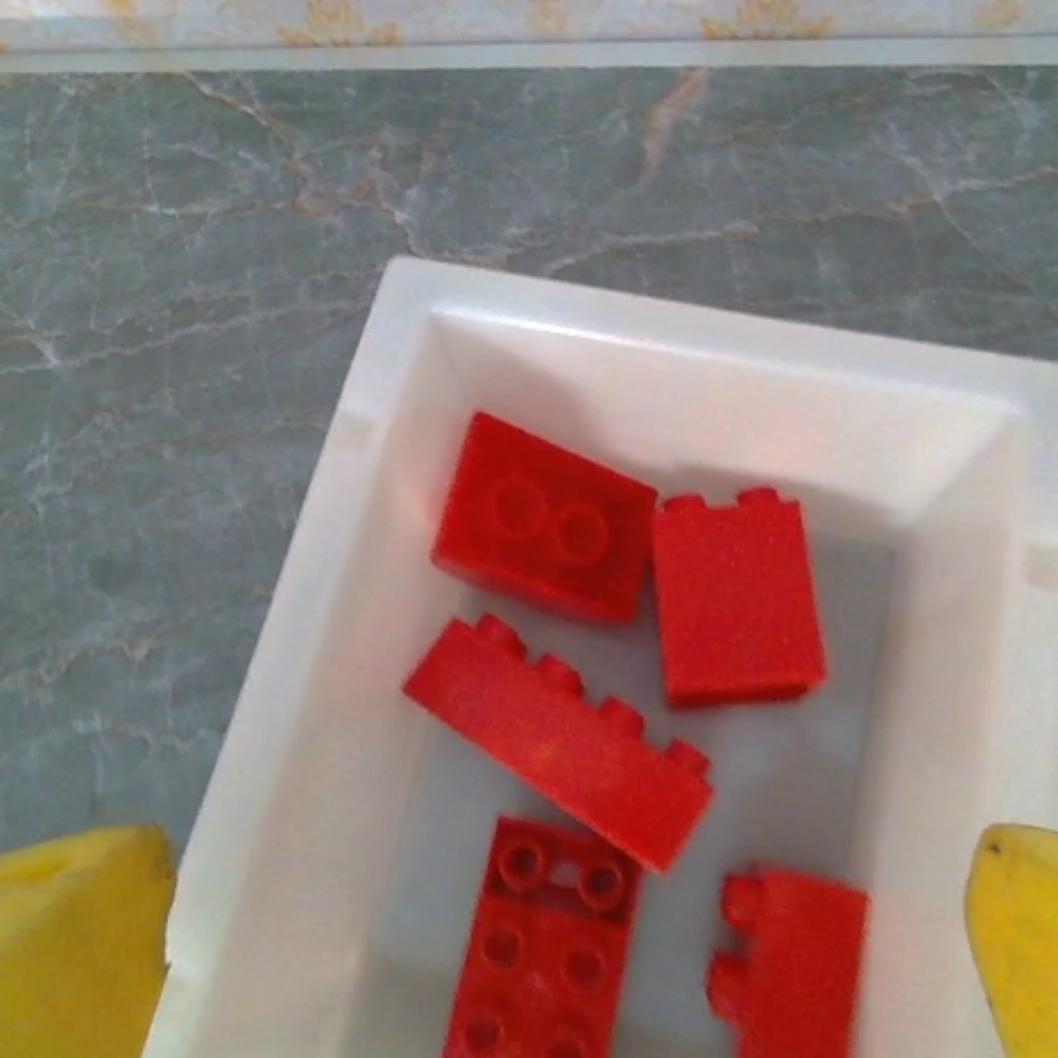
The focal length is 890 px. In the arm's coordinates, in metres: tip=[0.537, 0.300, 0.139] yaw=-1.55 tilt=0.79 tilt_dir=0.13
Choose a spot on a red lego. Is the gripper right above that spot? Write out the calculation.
Red lego: pixel (640, 794)
Where the gripper would land: (621, 858)
Error right in the image ≈ 0.003 m
Error up in the image ≈ 0.011 m
Image right, in the arm's axes = (cos(yaw), sin(yaw)) = (cos(-1.55), sin(-1.55)) = (0.021, -1.000)
Image up, in the arm's axes = (-sin(yaw), cos(yaw)) = (1.000, 0.021)
Move = error right · image right + error up · image up = 0.003 · (0.021, -1.000) + 0.011 · (1.000, 0.021) = (0.011, -0.003) m
Target = tip + move = (0.537, 0.300) + (0.011, -0.003) = (0.548, 0.297) m
Distance to move = √(0.011² + (-0.003)²) = 0.011 m
Lined up (within 0.02 m)? 0.011 < 0.02, so yes
